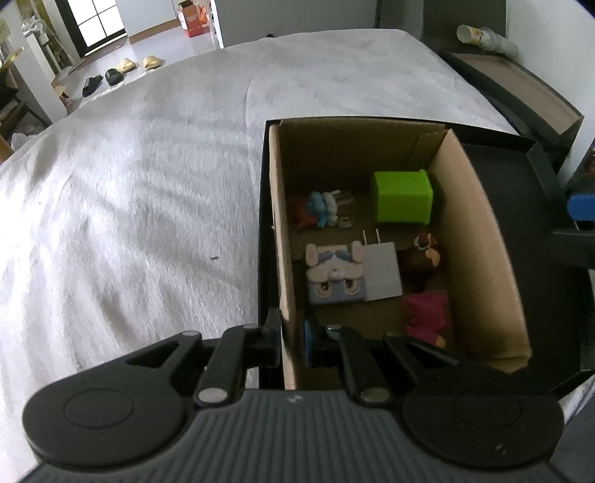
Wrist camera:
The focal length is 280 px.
**Question:** Point x=130, y=199 and point x=230, y=352: which is further from the camera? Reply in plain English.
**Answer:** My answer is point x=130, y=199.

**Question:** Which of point x=500, y=344 and point x=527, y=179 is at the greater distance from the camera? Reply in plain English.
**Answer:** Probably point x=527, y=179.

**Question:** the camera and point x=419, y=278 more than 10 cm apart? Return a boolean.
**Answer:** true

